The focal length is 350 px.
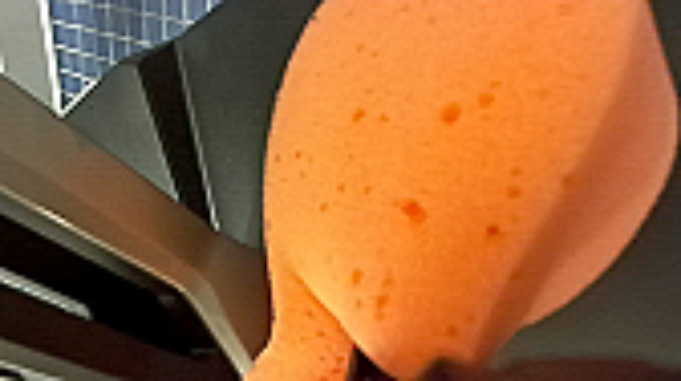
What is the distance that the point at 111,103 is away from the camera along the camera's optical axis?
0.366 m

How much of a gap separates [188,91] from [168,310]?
0.263 meters

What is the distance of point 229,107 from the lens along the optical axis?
1.115 ft

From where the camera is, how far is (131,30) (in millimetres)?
696

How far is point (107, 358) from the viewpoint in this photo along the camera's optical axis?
0.460ft

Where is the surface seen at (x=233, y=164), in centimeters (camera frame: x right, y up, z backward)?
(-9.5, 2.9, -34.5)

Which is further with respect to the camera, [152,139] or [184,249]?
[152,139]

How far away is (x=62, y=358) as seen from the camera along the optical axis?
0.128 m

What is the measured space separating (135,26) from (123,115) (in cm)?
44.4

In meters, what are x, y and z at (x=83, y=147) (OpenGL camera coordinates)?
(-0.093, 0.017, -0.132)

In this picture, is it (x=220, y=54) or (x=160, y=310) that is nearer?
(x=160, y=310)

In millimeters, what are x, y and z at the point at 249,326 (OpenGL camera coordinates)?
(-39, -63, -169)

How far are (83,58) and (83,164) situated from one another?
0.860m

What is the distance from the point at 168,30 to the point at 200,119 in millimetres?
409

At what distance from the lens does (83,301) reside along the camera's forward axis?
0.156 metres

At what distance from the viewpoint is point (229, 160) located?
1.141 ft

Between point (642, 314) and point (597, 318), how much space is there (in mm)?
23

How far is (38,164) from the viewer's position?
0.388ft

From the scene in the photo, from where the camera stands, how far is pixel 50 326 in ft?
0.424

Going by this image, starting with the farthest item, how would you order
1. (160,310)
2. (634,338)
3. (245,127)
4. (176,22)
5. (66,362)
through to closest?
(176,22) → (245,127) → (634,338) → (160,310) → (66,362)

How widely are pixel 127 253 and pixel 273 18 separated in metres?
0.241

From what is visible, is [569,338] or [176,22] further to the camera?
[176,22]

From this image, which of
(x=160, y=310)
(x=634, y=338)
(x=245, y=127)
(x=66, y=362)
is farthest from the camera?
(x=245, y=127)
